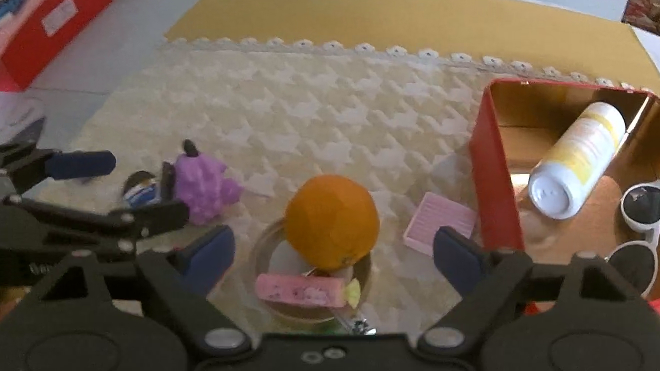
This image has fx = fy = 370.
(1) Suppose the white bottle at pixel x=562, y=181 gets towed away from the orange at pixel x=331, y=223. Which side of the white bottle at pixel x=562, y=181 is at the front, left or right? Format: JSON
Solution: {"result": "right"}
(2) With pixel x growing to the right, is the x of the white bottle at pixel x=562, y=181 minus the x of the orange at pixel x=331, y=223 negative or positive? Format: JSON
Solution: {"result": "positive"}
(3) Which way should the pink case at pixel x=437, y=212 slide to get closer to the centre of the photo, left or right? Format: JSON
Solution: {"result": "left"}
